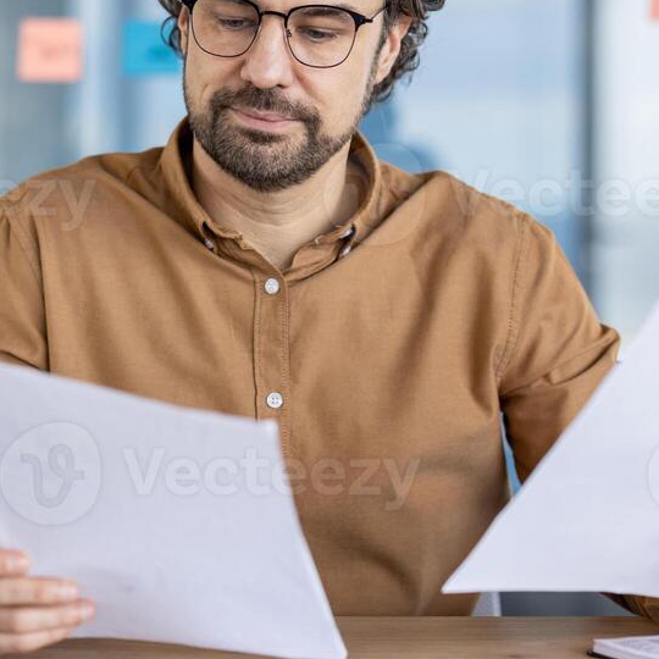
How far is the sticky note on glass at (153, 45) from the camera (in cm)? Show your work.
Edge pixels: (121, 57), (179, 58)
Physical span ≈ 13.0 cm
Span in the image = √((179 − 121)² + (58 − 57)²) = 58 px
Focal length ≈ 1650 px
Depth = focal length × physical span ÷ span in the image = 1650 × 13.0 ÷ 58 = 369.8 cm
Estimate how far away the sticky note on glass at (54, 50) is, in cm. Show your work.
Edge pixels: (16, 50), (84, 50)
Physical span ≈ 15.2 cm
Span in the image = 84 − 16 = 68 px
Depth = focal length × physical span ÷ span in the image = 1650 × 15.2 ÷ 68 = 368.8 cm
